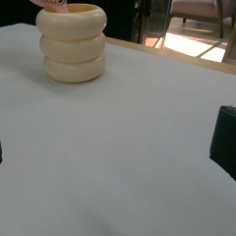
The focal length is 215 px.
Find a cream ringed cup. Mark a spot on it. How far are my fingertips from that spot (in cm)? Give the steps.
Where the fingertips would meet: at (107, 130), depth ~ 11.2 cm
Cream ringed cup: at (73, 44), depth ~ 29.5 cm
Ahead = object depth - fingertip depth = 29.5 - 11.2 = 18.3 cm
Right of the fingertips ~ -3.2 cm
Down from the fingertips ~ -10.7 cm
Total distance = sqrt(ahead**2 + right**2 + down**2) = sqrt(18.3**2 + (-3.2)**2 + (-10.7)**2) = 21.4 cm
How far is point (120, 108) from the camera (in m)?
0.272
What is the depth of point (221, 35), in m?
2.926
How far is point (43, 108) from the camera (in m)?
0.276
